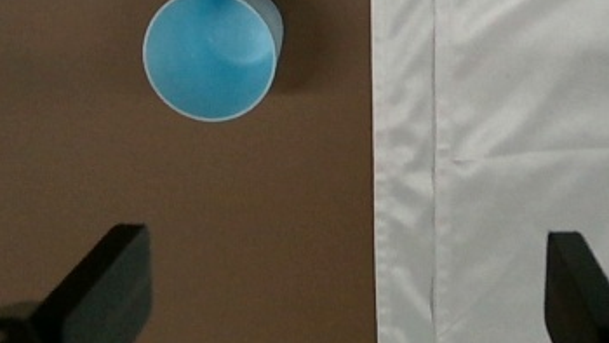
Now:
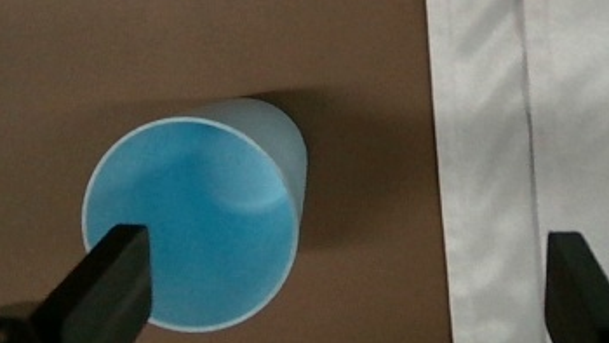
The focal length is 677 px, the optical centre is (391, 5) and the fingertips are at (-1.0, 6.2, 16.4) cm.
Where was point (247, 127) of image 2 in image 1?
out of view
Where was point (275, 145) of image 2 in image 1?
[265, 13]
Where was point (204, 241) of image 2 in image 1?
[212, 76]
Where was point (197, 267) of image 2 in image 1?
[209, 90]
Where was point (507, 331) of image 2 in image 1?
[409, 154]
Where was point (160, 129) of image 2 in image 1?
out of view
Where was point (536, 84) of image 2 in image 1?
out of view
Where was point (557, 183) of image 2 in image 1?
[450, 59]
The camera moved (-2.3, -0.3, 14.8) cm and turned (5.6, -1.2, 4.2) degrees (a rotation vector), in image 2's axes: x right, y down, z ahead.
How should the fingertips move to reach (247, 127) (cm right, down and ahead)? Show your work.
Match in image 1: out of view, so can't triangulate
Estimated depth ~ 24.9 cm
Right of the camera = (x - centre x) * depth / focal length = (247 - 391) * 24.9 / 677 = -5.3 cm
Down from the camera = (y - centre y) * depth / focal length = (127 - 5) * 24.9 / 677 = 4.5 cm
Offset = (right, down, depth) - fingertips = (-5.3, 4.5, 24.9) - (-1.0, 6.2, 16.4) = (-4.3, -1.7, 8.5) cm
If I closed now, would that point be between the fingertips? no
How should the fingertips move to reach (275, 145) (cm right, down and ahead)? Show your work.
Match in image 1: (265, 13)
Lens distortion: small
Corrected for the turn = (265, 13) rotated by (-5.6, 1.2, -4.2) degrees = (282, 88)
Disparity in y = 88 - 145 = -57 px
Pixels from centre = 88 - 5 = 83 px
Depth = (focal length * move down - pixels from centre * move ahead) / disparity = (677 * (-0.3) - 83 * 14.8) / (-57) = (-203.1 - 1228.4) / (-57) = -1431.5 / (-57) = 25.1 cm
Right of the camera = (x - centre x) * depth / focal length = (275 - 391) * 25.1 / 677 = -4.3 cm
Down from the camera = (y - centre y) * depth / focal length = (145 - 5) * 25.1 / 677 = 5.2 cm
Offset = (right, down, depth) - fingertips = (-4.3, 5.2, 25.1) - (-1.0, 6.2, 16.4) = (-3.3, -1.0, 8.7) cm
If I closed now, would that point be between the fingertips? no
